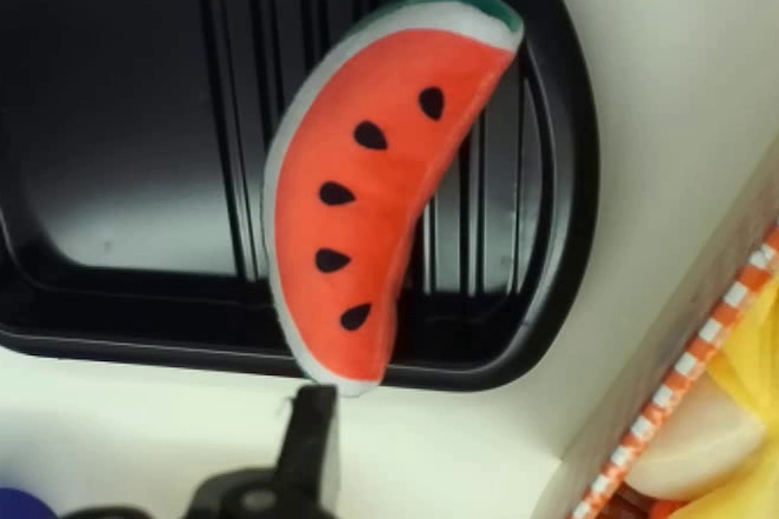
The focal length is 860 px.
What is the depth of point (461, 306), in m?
0.324
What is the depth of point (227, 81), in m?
0.300
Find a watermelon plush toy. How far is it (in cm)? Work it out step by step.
Pixel: (393, 94)
Endpoints: (276, 137), (428, 199)
Apparent span = √((428 − 276)² + (199 − 137)²) = 164 px
Real span ≈ 4.9 cm
Distance = focal length × real span ÷ apparent span = 860 × 4.9 ÷ 164 = 25.7 cm
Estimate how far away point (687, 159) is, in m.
0.282
